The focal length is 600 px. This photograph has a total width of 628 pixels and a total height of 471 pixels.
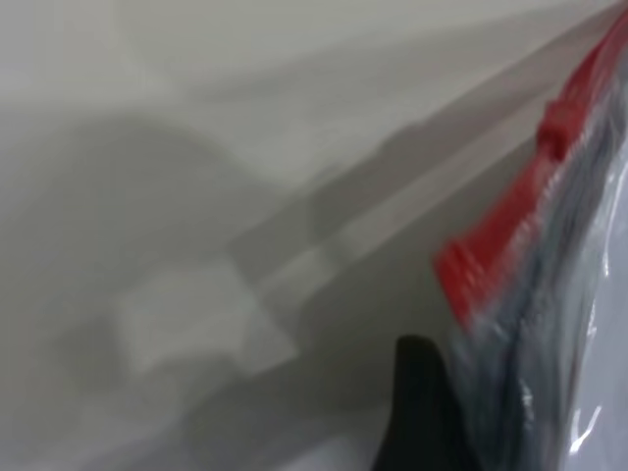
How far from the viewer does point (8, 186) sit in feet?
0.350

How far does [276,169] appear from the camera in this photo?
13.4 centimetres

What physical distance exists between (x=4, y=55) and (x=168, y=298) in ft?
0.175

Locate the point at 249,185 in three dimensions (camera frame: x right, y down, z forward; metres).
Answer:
(-0.016, -0.012, 0.131)

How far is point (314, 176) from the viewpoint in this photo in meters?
0.140

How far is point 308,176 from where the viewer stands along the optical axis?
139 mm

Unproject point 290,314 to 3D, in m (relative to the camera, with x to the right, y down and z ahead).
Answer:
(-0.007, 0.016, 0.136)

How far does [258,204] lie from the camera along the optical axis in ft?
0.433

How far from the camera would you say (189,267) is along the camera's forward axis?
12.3 cm

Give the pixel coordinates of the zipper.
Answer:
(492, 255)

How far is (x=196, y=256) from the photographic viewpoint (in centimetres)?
12.4

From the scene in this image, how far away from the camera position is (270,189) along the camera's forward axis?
13.4cm
